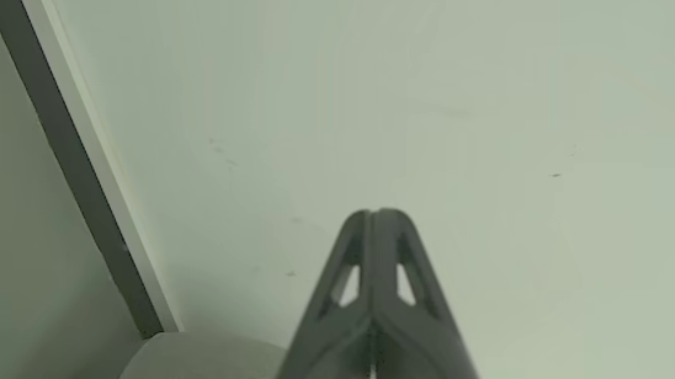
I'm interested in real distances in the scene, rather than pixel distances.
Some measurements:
the point at column 506, row 12 ↔ the point at column 174, row 315 distance	58.6 cm
Distance (the point at column 665, row 62, the point at column 485, row 64)	15.2 cm
the point at column 665, row 62 depth estimate	48.4 cm
excess range of the point at column 322, row 233 relative to the point at column 485, row 64	16.5 cm
the point at column 506, row 12 observed depth	52.1 cm
the point at column 26, row 213 / the point at column 322, row 233 distance	33.6 cm
